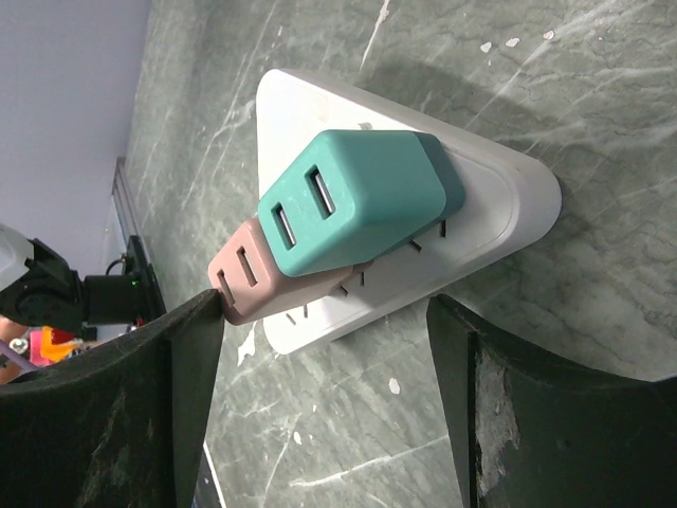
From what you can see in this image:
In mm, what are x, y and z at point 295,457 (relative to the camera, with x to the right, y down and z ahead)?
(-31, 125, 250)

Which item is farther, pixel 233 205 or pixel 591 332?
pixel 233 205

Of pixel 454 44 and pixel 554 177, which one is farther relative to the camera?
pixel 454 44

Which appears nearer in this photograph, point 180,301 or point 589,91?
point 589,91

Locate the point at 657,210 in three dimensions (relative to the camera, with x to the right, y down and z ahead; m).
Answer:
(0.085, -0.011, 0.113)

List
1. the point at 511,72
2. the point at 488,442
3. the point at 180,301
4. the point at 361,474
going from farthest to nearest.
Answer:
1. the point at 180,301
2. the point at 361,474
3. the point at 511,72
4. the point at 488,442

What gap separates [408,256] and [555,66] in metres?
0.079

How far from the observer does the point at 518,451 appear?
71 mm

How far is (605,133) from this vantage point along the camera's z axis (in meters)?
0.123

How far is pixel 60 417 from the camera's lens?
0.062 meters

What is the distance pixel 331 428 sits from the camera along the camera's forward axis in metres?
0.223

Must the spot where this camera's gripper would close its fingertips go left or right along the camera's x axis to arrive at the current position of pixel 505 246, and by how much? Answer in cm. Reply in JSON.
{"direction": "right", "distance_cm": 4.5}

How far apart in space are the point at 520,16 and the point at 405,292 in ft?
0.346

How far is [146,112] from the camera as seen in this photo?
0.565 metres

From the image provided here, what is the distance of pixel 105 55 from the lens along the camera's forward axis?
584 mm

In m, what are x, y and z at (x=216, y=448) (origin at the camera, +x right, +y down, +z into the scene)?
(-0.109, 0.165, 0.346)

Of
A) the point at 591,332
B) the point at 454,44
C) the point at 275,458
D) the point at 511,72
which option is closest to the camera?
the point at 591,332

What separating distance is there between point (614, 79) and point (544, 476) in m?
0.114

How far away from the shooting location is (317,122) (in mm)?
163

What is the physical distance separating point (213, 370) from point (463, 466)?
78 mm

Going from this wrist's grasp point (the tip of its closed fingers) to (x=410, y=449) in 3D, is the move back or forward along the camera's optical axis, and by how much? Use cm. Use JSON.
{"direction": "forward", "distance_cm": 3.0}

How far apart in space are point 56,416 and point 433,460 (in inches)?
5.81

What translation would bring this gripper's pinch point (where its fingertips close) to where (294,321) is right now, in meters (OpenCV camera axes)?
(-0.021, 0.016, 0.047)

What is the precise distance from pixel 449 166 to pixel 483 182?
0.033 feet

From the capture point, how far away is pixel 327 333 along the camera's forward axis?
181 millimetres

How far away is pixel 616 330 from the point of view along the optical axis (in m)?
0.120

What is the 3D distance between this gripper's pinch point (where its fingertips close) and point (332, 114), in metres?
0.068
